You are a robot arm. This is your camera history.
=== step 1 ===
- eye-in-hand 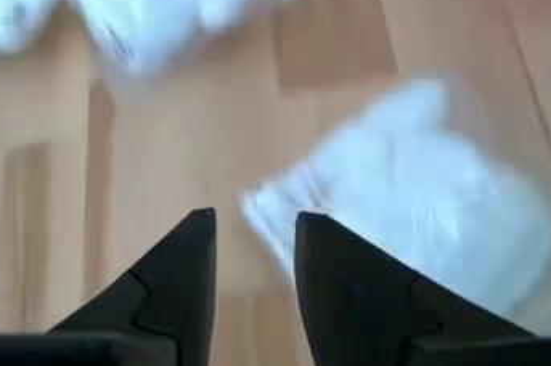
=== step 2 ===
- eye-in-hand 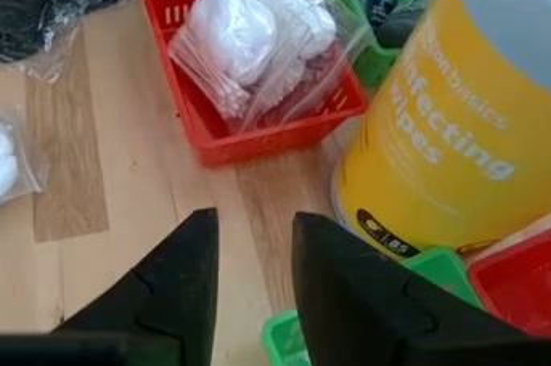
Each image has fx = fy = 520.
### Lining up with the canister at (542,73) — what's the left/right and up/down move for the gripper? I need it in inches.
3.8 inches right, 0.7 inches up

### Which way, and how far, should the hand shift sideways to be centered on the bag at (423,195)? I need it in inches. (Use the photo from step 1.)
2.1 inches right

